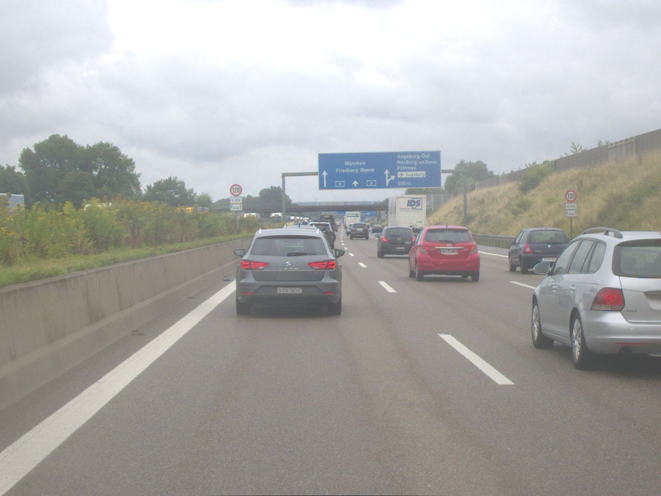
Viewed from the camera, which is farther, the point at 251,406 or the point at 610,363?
the point at 610,363

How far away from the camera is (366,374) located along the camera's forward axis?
568 inches

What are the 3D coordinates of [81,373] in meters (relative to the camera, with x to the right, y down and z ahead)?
(-2.49, 1.24, 14.11)

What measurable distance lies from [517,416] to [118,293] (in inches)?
313

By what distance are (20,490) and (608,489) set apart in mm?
3352

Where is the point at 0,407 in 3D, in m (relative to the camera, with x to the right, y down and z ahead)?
(-2.53, 1.21, 10.83)

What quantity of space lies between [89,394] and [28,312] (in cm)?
96

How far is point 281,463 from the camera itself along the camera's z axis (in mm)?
8996

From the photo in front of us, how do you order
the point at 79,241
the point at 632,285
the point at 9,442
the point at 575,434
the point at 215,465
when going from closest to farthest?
the point at 215,465
the point at 9,442
the point at 575,434
the point at 632,285
the point at 79,241

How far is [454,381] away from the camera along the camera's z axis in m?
13.7

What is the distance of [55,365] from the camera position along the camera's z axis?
13100 millimetres

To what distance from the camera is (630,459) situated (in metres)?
9.28

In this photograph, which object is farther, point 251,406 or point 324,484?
point 251,406

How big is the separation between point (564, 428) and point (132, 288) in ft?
32.6

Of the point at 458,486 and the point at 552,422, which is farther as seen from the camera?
the point at 552,422

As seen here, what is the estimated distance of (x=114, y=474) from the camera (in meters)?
8.58

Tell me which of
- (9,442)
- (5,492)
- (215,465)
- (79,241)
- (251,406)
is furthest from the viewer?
(79,241)

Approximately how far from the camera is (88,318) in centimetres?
1546

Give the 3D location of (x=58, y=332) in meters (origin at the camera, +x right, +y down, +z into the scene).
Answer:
(-2.65, 0.82, 13.76)

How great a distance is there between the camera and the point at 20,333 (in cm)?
1207

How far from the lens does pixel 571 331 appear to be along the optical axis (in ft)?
51.6

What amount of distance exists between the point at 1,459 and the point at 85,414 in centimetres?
207

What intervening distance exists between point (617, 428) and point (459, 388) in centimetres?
258
